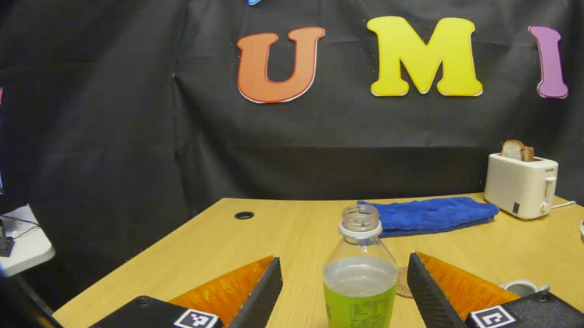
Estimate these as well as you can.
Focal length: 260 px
Of the point at [453, 253] and the point at [387, 96], the one nearer the lens is the point at [453, 253].
Straight-line distance, the point at [359, 81] to the point at [206, 140]: 533 mm.
The depth of the point at [494, 226] is 402 mm.
In this photo, of the point at [253, 128] and the point at [359, 81], the one closer to the camera is the point at [359, 81].
